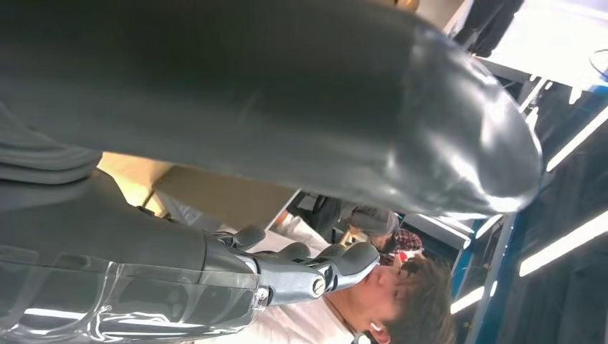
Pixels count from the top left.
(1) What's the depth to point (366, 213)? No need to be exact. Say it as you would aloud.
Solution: Two hundred sixty-eight centimetres
